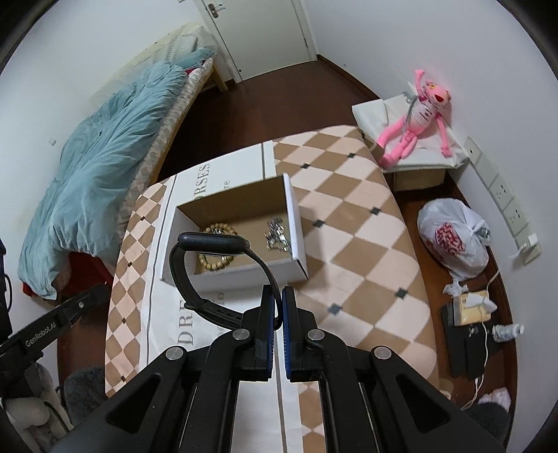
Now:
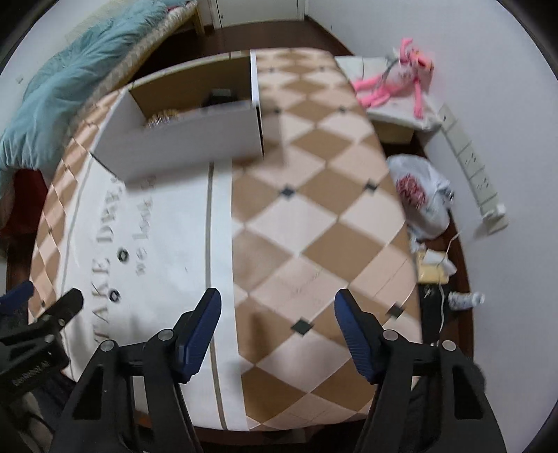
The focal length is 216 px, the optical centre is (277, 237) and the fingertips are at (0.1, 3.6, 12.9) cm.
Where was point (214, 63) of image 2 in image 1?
[252, 184]
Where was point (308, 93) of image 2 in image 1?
[342, 196]
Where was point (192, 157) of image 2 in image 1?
[250, 284]
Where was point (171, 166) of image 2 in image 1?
[235, 287]
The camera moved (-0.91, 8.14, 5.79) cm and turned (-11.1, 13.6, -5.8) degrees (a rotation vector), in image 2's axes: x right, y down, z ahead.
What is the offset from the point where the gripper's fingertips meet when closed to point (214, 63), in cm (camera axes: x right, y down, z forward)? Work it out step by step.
Same point in image 1: (252, 184)
Lens distortion: too large to triangulate
Depth ≈ 18.6 cm
Right of the camera ≈ -7.5 cm
Down from the camera ≈ -20.6 cm
From the fingertips = (right, down, depth) − fingertips = (-7.5, -20.6, 18.6) − (0.1, 3.6, 12.9) = (-7.6, -24.2, 5.7) cm
Would closing now pinch that exact spot? no
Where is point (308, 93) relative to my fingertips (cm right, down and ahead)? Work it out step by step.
Same point in image 1: (342, 196)
Lens distortion: too large to triangulate
Depth ≈ 24.6 cm
Right of the camera ≈ 4.2 cm
Down from the camera ≈ -19.7 cm
From the fingertips = (right, down, depth) − fingertips = (4.2, -19.7, 24.6) − (0.1, 3.6, 12.9) = (4.1, -23.3, 11.7) cm
Would closing now pinch that exact spot? no
